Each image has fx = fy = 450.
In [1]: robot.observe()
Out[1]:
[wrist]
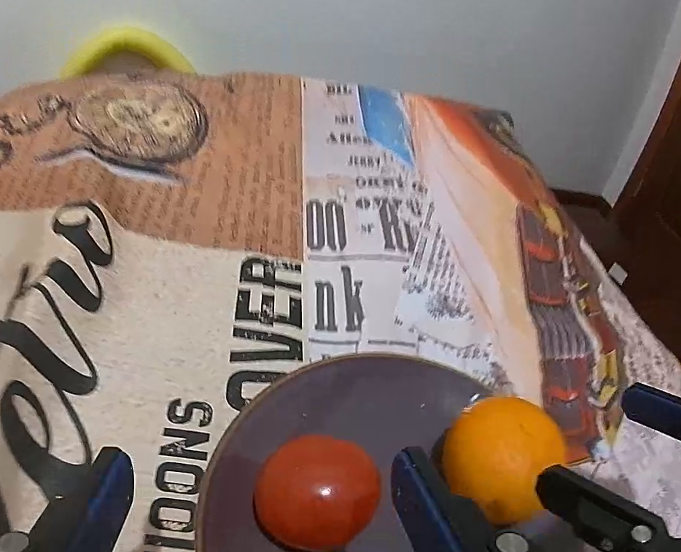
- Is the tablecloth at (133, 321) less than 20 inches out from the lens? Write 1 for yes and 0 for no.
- 1
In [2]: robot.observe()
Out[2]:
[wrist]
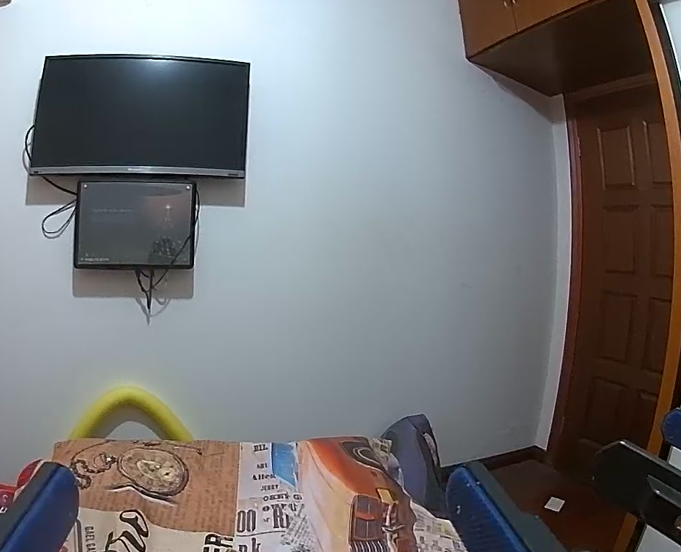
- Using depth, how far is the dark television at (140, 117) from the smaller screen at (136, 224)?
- 14.4 inches
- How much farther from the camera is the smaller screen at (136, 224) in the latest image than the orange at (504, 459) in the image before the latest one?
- 44.5 inches
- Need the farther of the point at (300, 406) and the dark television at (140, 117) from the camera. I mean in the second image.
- the point at (300, 406)
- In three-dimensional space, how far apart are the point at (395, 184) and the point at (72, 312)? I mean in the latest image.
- 51.5 inches
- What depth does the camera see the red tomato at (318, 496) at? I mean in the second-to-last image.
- 5.9 inches
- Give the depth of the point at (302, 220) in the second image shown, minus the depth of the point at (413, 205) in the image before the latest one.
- 49.4 inches
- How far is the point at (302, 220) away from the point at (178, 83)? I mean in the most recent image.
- 26.1 inches
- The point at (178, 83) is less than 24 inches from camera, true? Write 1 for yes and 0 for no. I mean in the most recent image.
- 0
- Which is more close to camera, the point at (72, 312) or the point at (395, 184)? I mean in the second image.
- the point at (72, 312)
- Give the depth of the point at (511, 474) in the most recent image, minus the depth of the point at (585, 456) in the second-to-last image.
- 71.7 inches
